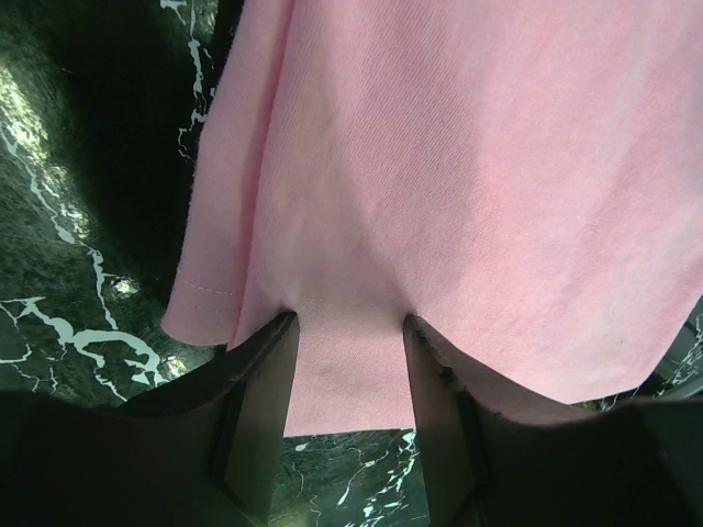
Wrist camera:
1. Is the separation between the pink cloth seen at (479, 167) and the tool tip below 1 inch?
no
